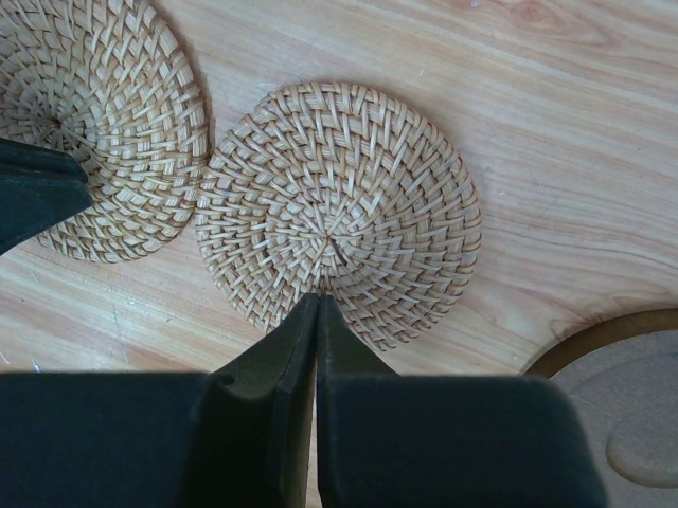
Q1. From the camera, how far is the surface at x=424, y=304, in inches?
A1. 5.7 in

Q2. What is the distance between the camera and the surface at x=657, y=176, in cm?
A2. 12.0 cm

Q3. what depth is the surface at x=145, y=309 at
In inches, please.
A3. 7.0 in

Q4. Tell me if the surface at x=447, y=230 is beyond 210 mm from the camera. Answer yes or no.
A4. No

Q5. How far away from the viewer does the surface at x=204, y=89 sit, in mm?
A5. 134 mm

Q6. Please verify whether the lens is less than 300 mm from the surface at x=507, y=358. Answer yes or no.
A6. Yes

